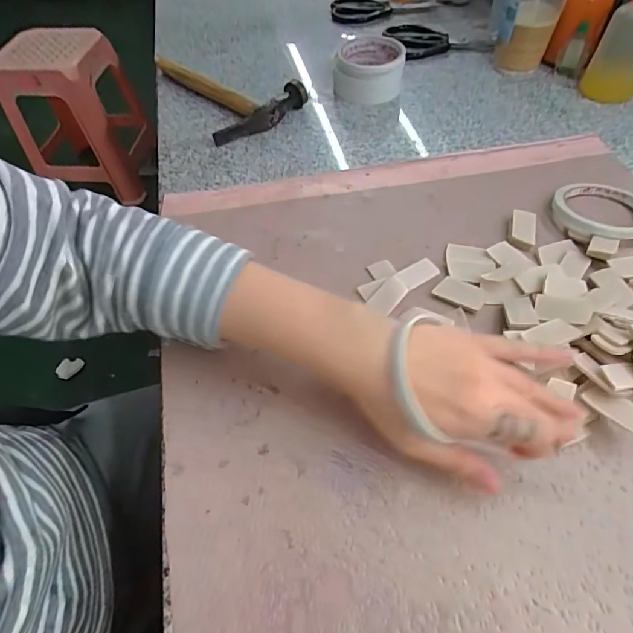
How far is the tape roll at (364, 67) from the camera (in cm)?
58.9
